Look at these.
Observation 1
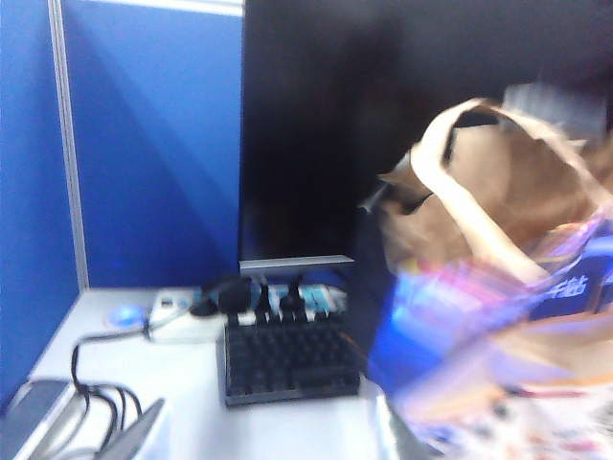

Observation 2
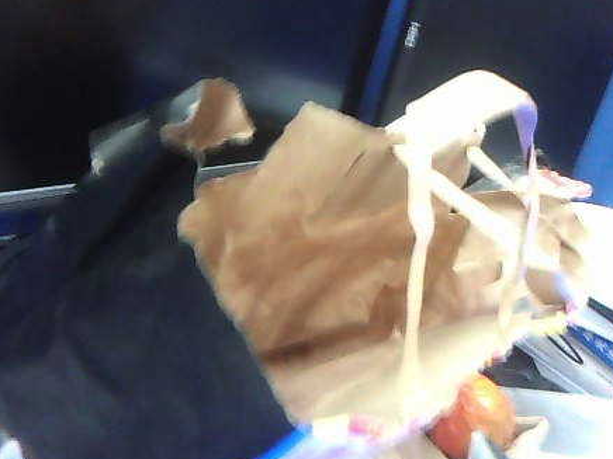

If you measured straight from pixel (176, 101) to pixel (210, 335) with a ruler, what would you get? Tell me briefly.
Roughly 11.0 cm in a straight line.
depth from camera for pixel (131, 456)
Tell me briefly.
Depth: 22.5 cm.
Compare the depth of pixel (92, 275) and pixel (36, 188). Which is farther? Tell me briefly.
It would be pixel (36, 188).
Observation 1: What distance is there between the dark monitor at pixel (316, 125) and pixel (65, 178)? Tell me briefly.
The distance is about 38.5 cm.
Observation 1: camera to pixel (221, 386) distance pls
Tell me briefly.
I'd say 53.4 cm.
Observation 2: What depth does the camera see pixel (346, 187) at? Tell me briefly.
It's 35.1 cm away.
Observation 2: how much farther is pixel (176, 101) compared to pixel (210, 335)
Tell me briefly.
That's about 6.6 cm.
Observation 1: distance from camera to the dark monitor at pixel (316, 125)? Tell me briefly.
It's roughly 50.0 cm from the lens.
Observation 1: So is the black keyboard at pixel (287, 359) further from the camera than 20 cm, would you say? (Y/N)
Y
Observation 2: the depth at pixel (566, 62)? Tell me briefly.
Pixel (566, 62) sits about 81.9 cm away.
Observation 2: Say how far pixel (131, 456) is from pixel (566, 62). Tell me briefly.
roughly 77.3 cm
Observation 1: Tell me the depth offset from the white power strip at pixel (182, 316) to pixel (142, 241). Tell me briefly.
9.8 cm behind.
